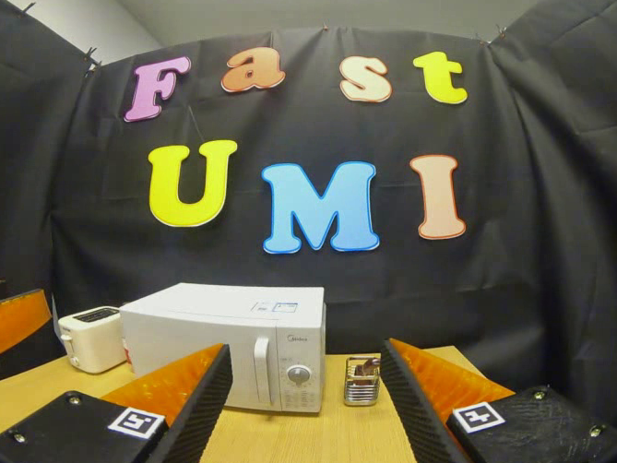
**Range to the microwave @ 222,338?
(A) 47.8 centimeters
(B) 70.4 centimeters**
A

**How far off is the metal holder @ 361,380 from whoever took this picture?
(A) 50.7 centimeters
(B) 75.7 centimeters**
A

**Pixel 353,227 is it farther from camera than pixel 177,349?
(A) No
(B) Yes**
B

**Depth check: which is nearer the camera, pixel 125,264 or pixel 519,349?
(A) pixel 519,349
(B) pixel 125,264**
A

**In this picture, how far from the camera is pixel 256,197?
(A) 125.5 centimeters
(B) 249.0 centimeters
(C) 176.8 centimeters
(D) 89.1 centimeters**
D

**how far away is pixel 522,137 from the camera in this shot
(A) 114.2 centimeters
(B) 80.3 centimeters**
B

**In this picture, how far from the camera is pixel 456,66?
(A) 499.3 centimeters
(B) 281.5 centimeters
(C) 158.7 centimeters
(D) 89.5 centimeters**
D

